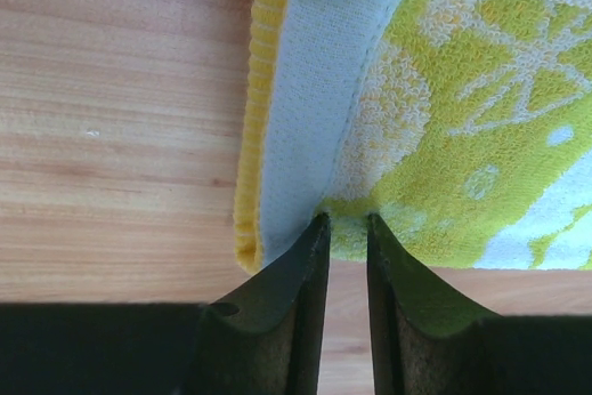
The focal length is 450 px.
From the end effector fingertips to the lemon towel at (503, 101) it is 7 cm.
